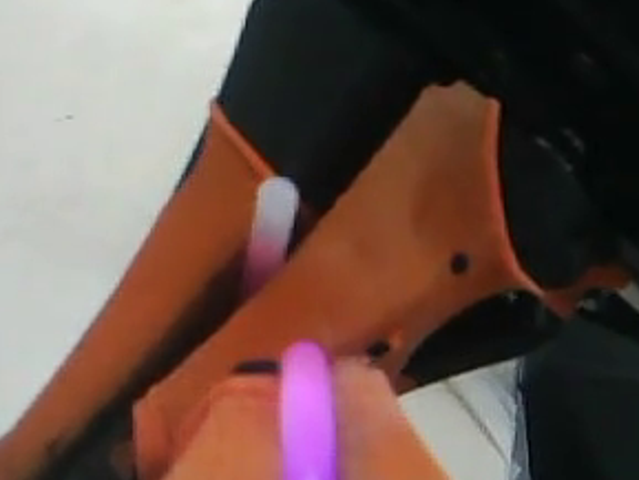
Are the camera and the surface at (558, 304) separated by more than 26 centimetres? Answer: Nope
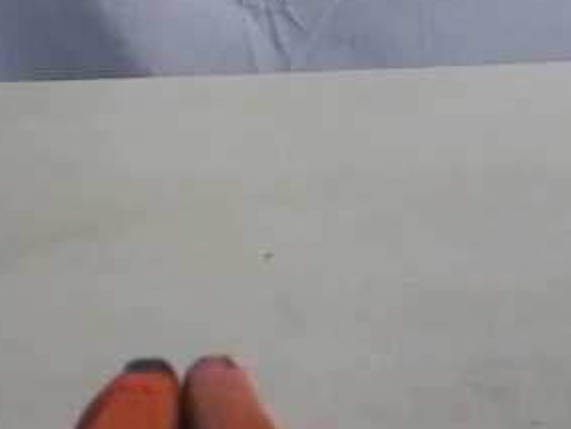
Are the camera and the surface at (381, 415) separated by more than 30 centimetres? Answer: Yep
